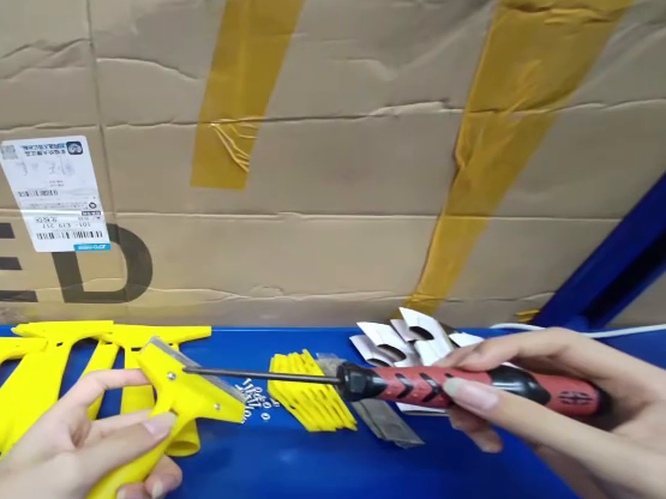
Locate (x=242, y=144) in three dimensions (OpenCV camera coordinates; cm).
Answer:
(-6.6, -10.6, 30.4)

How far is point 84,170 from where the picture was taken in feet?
0.890

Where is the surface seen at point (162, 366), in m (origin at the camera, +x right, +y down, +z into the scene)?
(-0.094, 0.092, 0.204)

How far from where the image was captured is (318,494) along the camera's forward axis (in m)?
0.251

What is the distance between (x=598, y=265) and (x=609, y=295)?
0.138 ft

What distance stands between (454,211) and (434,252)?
50mm

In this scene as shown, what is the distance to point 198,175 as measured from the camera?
0.307m

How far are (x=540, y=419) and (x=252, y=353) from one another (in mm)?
248

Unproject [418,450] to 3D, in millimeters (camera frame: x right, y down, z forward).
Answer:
(60, 190, 303)

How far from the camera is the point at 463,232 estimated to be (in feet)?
1.424

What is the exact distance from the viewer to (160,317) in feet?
1.246

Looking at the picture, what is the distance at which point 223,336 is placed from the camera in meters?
0.382

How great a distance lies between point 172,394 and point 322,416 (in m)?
0.144

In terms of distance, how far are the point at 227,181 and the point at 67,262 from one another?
0.183m

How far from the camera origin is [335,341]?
0.424 metres

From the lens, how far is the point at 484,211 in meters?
0.427

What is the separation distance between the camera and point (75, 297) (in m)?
0.331
